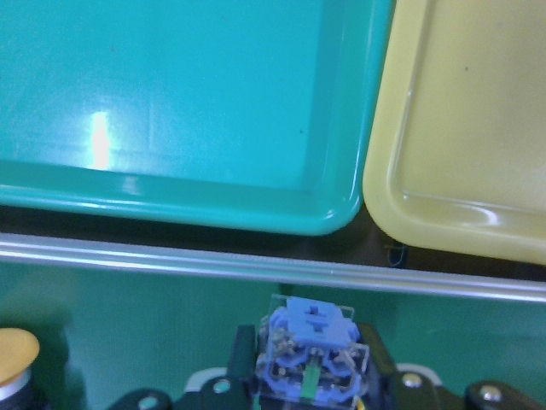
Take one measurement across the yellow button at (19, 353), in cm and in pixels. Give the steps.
Actual size ≈ 2.1 cm
Edges: (19, 329), (19, 375)
Size in pixels = 375 − 329 = 46 px
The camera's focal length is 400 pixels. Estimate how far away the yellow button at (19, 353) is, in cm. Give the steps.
Depth = focal length × actual size ÷ size in pixels = 400 × 2.1 ÷ 46 = 18.3 cm
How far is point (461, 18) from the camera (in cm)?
21.7
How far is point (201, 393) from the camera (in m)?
0.110
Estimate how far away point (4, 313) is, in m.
0.187
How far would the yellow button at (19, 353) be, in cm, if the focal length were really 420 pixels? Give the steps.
Depth = focal length × actual size ÷ size in pixels = 420 × 2.1 ÷ 46 = 19.2 cm
